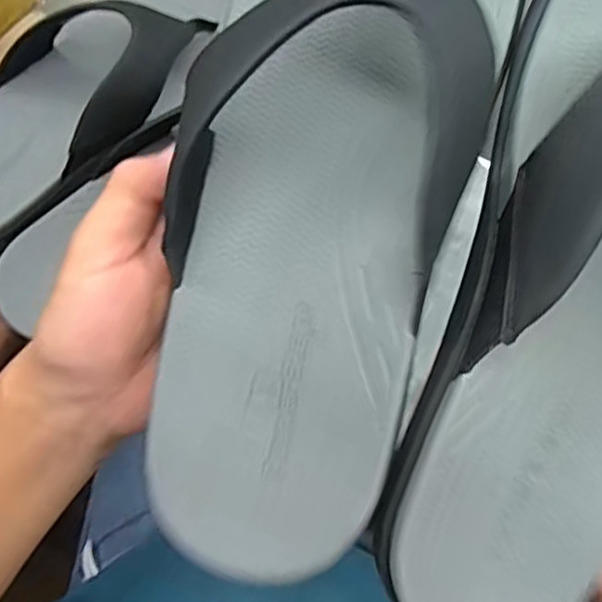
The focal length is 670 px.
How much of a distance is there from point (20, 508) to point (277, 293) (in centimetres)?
14.1

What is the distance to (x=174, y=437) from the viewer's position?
23.8 centimetres

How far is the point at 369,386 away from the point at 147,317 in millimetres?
85

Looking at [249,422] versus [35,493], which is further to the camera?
[35,493]

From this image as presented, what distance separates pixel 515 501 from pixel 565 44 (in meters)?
0.162

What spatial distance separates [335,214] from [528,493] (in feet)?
0.392

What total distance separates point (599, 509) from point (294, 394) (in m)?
0.119

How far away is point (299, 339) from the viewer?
23.4 cm

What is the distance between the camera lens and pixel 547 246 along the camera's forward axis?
0.191 metres

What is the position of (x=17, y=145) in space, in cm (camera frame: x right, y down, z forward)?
(-18.6, -10.3, 45.0)

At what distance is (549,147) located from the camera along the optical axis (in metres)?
0.197

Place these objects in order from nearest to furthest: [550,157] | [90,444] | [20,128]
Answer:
[550,157] < [90,444] < [20,128]

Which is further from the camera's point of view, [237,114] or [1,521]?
[1,521]

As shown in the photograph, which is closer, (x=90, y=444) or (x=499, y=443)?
(x=499, y=443)

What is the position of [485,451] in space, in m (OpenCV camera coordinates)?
(0.063, 0.051, 0.230)

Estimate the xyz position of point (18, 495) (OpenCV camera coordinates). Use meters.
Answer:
(-0.110, 0.076, 0.277)

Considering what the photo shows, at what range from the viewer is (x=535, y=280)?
191 millimetres

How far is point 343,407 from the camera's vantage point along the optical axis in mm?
230

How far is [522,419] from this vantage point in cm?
23.1

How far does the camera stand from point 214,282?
0.238m

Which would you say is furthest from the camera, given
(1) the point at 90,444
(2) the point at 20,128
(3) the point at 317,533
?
(2) the point at 20,128

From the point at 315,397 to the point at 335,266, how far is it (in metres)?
0.046

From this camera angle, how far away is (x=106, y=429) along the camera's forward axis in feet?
0.905
